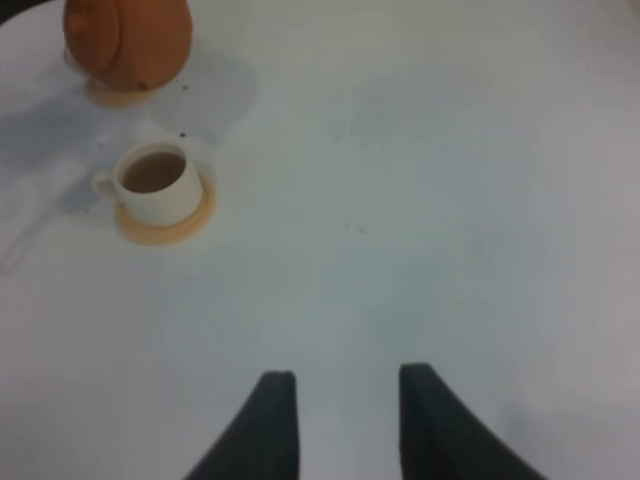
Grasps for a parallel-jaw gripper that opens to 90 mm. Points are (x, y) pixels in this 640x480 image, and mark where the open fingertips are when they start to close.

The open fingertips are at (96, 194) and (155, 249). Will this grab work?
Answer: No

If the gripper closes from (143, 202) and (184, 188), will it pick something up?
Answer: No

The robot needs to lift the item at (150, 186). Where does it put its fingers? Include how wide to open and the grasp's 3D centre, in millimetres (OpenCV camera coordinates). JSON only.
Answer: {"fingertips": [[113, 215], [212, 177]], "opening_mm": 81, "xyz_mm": [-120, -38, 472]}

